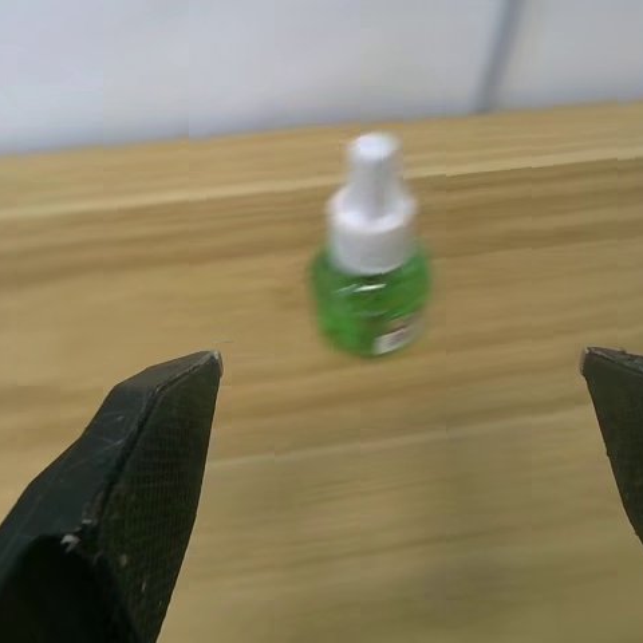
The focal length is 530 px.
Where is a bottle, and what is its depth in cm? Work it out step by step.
Location: (370, 268)
Opposite edges: (317, 254), (416, 237)
Size in the image = sqrt((416 - 317)^2 + (254 - 237)^2) = 100 px
Real size ≈ 3.4 cm
Depth = focal length * real size / size in the image = 530 * 3.4 / 100 = 18.0 cm
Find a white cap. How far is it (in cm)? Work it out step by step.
Location: (370, 213)
Opposite edges: (372, 134), (372, 273)
Size in the image = 273 - 134 = 139 px
Real size ≈ 4.1 cm
Depth = focal length * real size / size in the image = 530 * 4.1 / 139 = 15.6 cm
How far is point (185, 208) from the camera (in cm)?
25.2
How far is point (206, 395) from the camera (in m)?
0.090
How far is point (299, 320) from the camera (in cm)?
20.3
